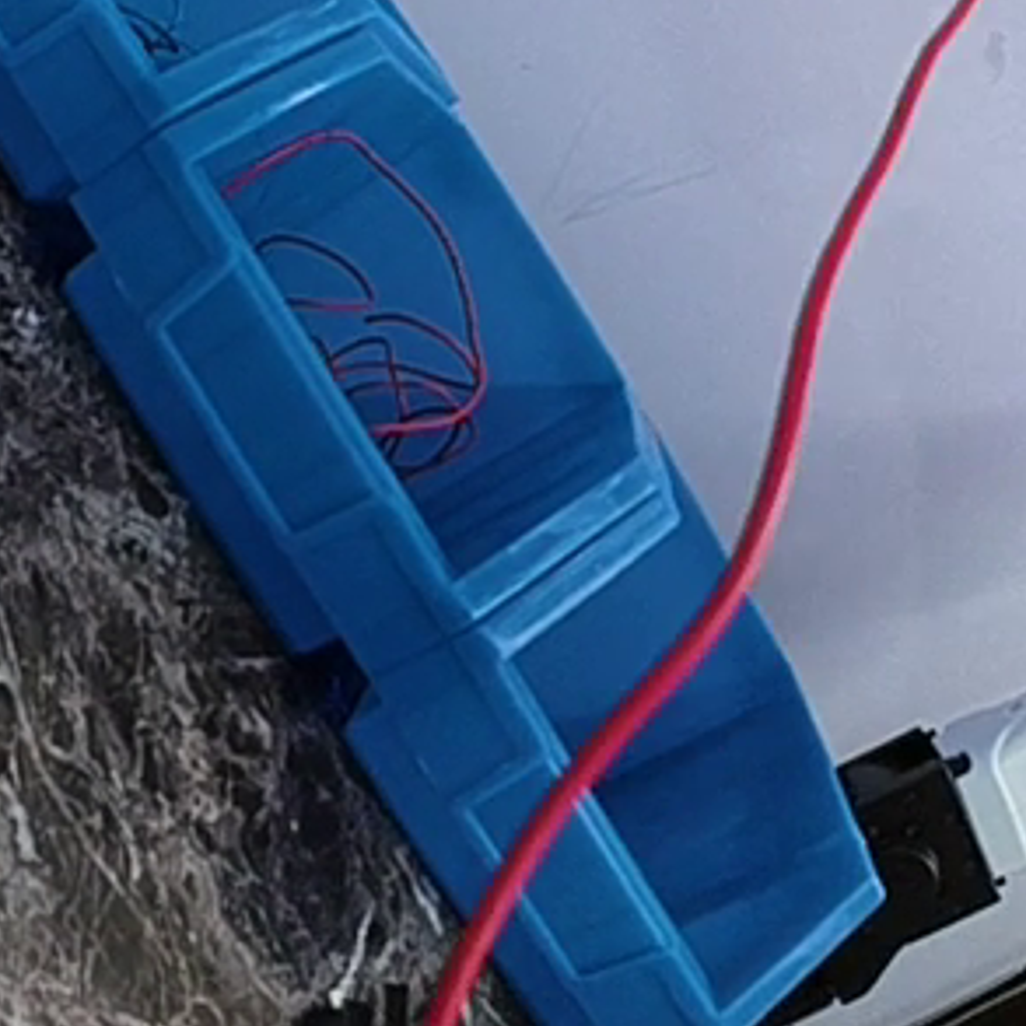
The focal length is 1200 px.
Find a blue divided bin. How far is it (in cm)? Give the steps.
Location: (407, 548)
Opposite edges: (202, 110), (510, 599)
Apparent size = sqrt((510 - 202)**2 + (599 - 110)**2) = 578 px
Actual size ~ 15.0 cm
Depth = focal length * actual size / apparent size = 1200 * 15.0 / 578 = 31.1 cm
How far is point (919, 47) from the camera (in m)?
0.59
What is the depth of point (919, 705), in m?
0.63
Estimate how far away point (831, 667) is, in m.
0.64
